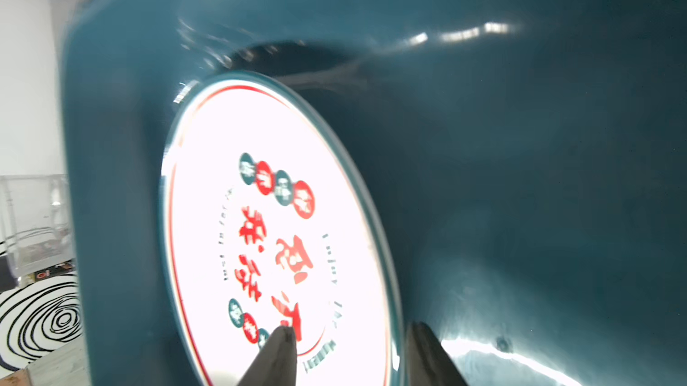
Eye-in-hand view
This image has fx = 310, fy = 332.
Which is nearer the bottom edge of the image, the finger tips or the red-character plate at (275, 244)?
The finger tips.
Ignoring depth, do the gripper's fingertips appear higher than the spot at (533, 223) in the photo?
No.
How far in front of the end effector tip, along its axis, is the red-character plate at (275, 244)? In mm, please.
73 mm.
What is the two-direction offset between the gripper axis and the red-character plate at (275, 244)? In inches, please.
1.5 in left, 1.1 in down.
